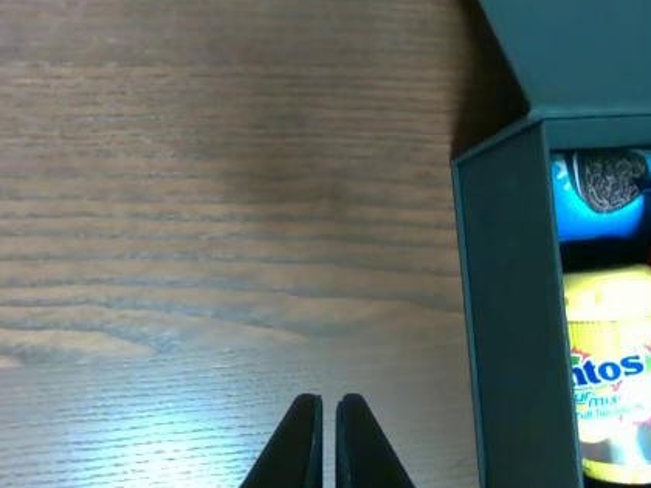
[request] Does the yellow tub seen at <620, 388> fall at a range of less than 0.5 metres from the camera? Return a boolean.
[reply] true
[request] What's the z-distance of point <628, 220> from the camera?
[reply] about 0.235 metres
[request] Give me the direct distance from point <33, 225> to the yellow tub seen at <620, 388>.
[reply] about 0.276 metres
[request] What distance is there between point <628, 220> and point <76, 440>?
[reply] about 0.279 metres
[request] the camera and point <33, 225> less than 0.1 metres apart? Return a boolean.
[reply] false
